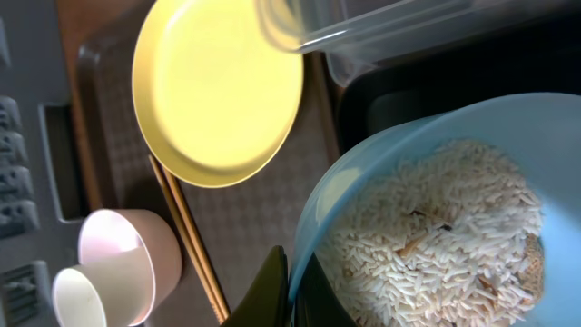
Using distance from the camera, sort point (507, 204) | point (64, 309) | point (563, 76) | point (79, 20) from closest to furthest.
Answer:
point (507, 204), point (563, 76), point (64, 309), point (79, 20)

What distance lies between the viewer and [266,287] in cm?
7.0

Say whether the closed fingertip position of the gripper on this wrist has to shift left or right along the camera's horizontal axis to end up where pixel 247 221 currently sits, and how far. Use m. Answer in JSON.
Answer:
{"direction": "left", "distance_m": 0.037}

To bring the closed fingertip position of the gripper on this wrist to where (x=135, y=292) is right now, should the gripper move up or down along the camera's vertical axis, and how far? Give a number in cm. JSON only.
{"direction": "down", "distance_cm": 8.3}

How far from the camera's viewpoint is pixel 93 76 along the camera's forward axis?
0.351m

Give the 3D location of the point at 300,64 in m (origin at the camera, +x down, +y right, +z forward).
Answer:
(-0.074, 0.010, 0.222)

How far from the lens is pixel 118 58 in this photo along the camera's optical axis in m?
0.330

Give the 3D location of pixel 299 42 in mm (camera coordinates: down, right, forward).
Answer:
(-51, 5, 126)

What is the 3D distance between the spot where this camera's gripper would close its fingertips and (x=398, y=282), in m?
0.043

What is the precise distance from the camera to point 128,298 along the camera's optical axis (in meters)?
0.259

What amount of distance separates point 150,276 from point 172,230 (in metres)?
0.052

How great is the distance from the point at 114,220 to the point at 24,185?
13.1 centimetres

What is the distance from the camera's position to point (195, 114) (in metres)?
0.280

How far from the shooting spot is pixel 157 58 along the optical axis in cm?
28.5

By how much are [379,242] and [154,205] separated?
0.284 metres

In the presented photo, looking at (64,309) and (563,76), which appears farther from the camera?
(64,309)

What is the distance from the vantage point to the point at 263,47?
24.2 cm

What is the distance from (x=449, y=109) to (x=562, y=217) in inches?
4.00

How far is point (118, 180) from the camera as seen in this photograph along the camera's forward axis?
0.350 metres

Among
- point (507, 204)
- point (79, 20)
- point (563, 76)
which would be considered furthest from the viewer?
point (79, 20)

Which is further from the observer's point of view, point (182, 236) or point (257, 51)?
point (182, 236)

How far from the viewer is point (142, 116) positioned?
0.963ft

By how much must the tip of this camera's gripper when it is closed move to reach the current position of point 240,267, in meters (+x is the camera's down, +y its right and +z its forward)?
(0.066, -0.046, 0.188)

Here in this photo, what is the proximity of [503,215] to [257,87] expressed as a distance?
195 millimetres

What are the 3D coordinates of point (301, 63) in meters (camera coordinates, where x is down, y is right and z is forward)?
(-0.075, 0.011, 0.222)

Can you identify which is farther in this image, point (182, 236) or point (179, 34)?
point (182, 236)

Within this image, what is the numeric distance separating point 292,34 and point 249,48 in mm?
133
